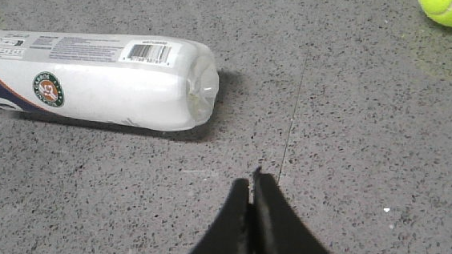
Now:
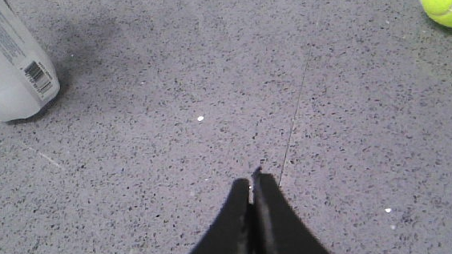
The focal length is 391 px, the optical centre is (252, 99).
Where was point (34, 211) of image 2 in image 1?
[33, 211]
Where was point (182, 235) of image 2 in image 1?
[180, 236]
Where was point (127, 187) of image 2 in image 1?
[126, 188]
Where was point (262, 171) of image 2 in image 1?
[261, 170]
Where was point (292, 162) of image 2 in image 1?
[290, 161]
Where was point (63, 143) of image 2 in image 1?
[62, 143]
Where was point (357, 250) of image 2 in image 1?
[356, 250]
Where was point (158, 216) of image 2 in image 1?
[156, 216]
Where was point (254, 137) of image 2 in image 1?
[253, 137]
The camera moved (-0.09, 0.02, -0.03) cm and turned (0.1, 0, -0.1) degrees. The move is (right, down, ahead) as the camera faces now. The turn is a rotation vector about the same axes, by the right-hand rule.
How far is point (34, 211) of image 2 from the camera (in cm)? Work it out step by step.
Match in image 1: (33, 211)
Lens distortion: small
Without the rotation = (33, 211) rotated by (-0.1, 0, 0.1) degrees = (33, 211)
Disparity in x = 33 − 34 = -1 px, too small to triangulate
Depth ≈ 30.4 cm
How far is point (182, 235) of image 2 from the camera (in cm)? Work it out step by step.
Match in image 1: (180, 236)
Lens distortion: small
Without the rotation = (180, 236) rotated by (-0.1, 0, 0.1) degrees = (180, 237)
Disparity in x = 180 − 182 = -2 px, too small to triangulate
Depth ≈ 26.3 cm
